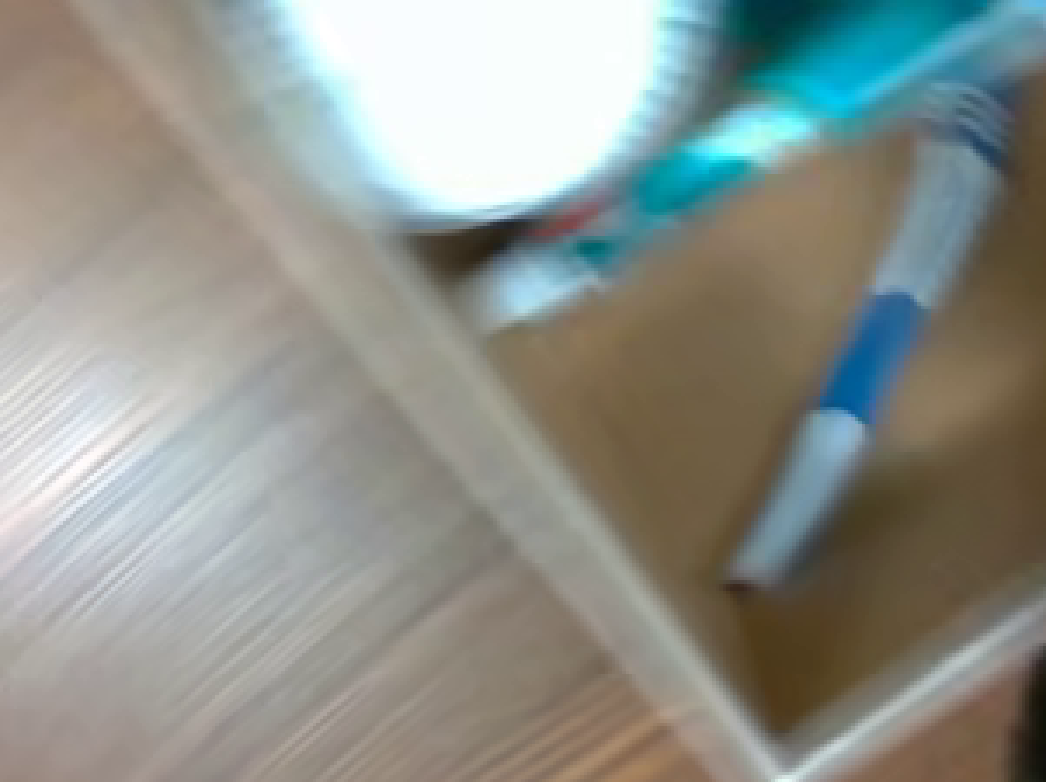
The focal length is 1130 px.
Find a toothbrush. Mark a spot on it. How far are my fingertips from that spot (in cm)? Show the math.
Where the fingertips would meet: at (473, 702), depth ≈ 9.5 cm
Toothbrush: at (967, 137), depth ≈ 27.1 cm
Ahead = object depth − fingertip depth = 27.1 − 9.5 = 17.6 cm
Right of the fingertips ≈ 11.7 cm
Down from the fingertips ≈ -7.4 cm
Distance = √(ahead² + right² + down²) = √(17.6² + 11.7² + (-7.4)²) = 22.4 cm
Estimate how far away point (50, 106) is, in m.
0.305
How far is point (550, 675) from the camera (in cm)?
29.4
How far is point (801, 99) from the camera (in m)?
0.264
